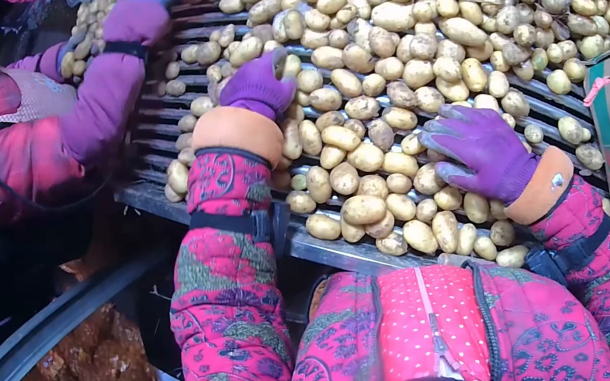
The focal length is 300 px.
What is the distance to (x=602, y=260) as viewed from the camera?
0.201 meters

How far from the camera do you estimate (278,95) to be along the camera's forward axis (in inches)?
13.68

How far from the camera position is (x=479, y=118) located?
30.2 cm

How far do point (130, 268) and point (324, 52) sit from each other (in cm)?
94.2

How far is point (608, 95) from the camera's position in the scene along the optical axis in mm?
233

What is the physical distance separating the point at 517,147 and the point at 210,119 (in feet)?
1.122

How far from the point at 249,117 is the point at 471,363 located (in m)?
0.293

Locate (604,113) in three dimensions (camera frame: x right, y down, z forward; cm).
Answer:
(39.3, -13.0, 25.1)

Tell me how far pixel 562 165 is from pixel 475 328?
0.204m

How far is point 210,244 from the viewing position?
286mm

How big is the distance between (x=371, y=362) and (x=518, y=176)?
24.3 cm

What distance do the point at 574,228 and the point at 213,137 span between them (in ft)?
1.292

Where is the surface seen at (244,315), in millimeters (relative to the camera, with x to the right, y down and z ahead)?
(-64, 119, 277)

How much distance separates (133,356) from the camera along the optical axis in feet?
4.797

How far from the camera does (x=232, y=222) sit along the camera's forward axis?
12.06 inches

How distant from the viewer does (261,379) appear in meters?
0.226

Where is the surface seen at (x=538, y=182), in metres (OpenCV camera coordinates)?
(0.231, -0.015, 0.239)

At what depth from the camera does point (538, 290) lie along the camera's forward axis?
0.621 ft
